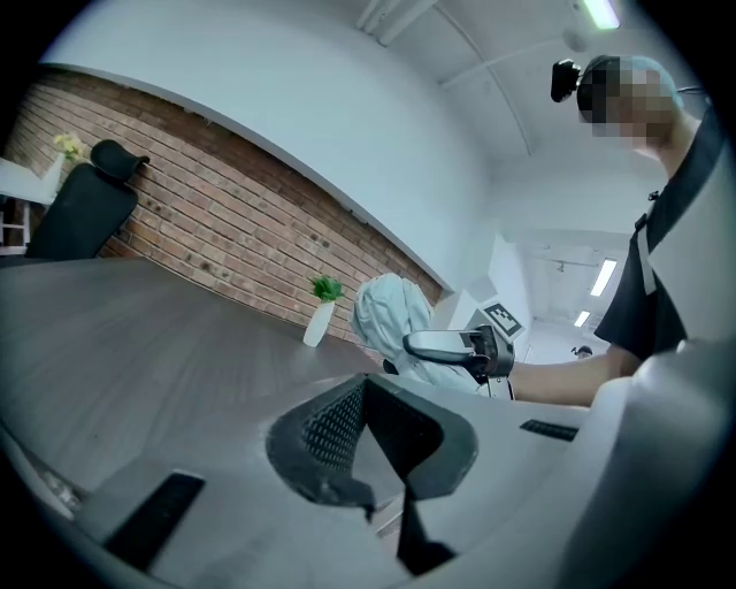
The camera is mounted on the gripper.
camera range to the umbrella near 384,318 (inches) = 8.3
3D distance between the umbrella near 384,318 and the spot at pixel 339,404 (inches) = 5.5
farther item, the spot at pixel 468,175 vs the spot at pixel 503,373 = spot at pixel 468,175
further back: the spot at pixel 351,192 or the spot at pixel 313,353 = spot at pixel 351,192
